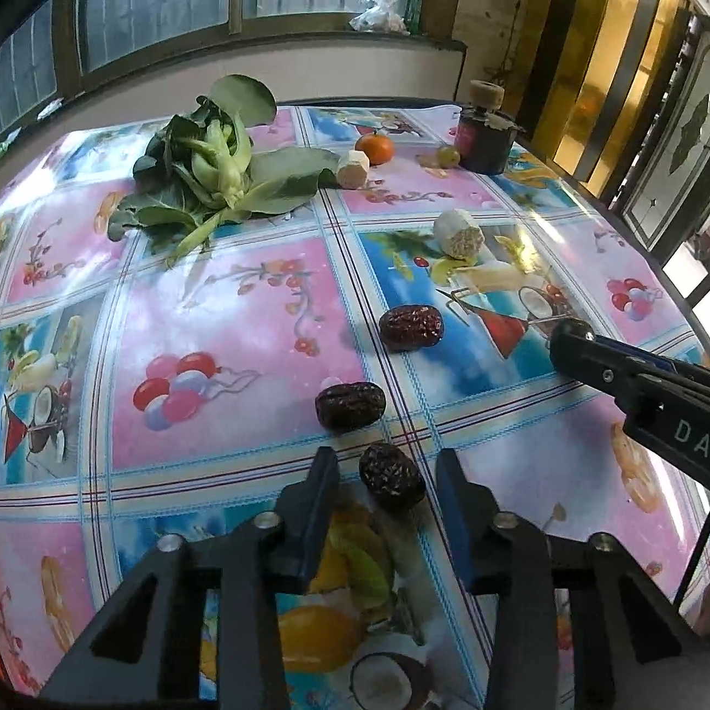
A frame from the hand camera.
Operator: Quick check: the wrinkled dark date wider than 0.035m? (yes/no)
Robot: No
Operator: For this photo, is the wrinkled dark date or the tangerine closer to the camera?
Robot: The wrinkled dark date
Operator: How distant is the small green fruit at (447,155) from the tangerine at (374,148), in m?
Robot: About 0.064m
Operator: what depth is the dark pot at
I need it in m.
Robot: About 0.228m
